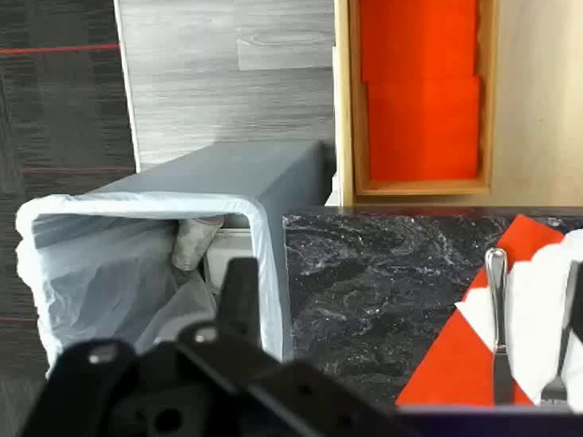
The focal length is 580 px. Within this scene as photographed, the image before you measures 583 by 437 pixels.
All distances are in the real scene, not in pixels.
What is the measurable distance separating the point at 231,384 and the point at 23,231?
0.870m

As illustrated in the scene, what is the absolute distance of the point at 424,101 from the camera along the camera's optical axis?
0.680m

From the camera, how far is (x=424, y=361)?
62.3cm

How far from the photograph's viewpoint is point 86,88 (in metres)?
1.535

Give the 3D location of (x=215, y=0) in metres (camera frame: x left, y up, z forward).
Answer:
(0.180, 0.521, 1.404)

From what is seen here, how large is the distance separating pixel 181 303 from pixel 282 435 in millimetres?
1098

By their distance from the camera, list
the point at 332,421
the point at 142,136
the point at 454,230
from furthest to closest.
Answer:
the point at 142,136
the point at 454,230
the point at 332,421

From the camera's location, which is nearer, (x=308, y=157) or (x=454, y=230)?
(x=454, y=230)

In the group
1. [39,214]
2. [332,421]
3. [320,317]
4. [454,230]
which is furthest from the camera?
[39,214]

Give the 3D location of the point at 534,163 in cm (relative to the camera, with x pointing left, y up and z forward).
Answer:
(-29.0, 6.6, 68.9)

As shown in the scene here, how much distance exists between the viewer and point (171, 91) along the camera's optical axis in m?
1.496

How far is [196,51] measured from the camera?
57.17 inches

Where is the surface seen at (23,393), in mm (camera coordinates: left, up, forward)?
(848, -556, 1880)

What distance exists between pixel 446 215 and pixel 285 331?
9.66 inches

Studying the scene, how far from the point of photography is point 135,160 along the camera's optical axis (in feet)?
5.148

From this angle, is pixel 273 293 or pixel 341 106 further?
pixel 273 293

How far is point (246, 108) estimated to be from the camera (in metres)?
1.469

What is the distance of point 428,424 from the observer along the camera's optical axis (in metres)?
0.093

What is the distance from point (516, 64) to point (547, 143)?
99 millimetres

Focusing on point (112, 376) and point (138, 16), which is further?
point (138, 16)

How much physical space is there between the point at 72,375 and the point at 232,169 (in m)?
0.978

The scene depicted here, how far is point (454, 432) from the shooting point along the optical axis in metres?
0.091

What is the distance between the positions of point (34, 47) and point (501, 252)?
4.511 feet
